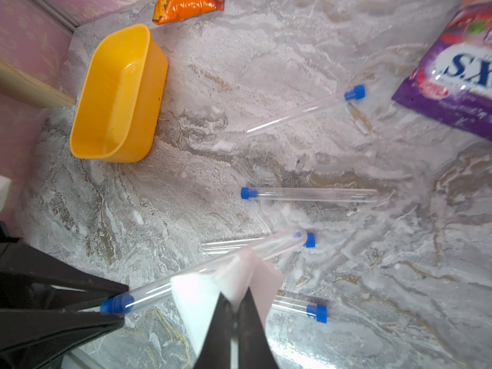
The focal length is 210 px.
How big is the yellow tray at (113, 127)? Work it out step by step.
Physical size ≈ 24.7 cm
Opposite edges: (106, 161), (136, 24)
Apparent size = √((136 − 106)² + (161 − 24)²) = 140 px
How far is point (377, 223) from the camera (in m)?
0.227
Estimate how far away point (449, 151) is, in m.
0.214
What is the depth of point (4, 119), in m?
0.564
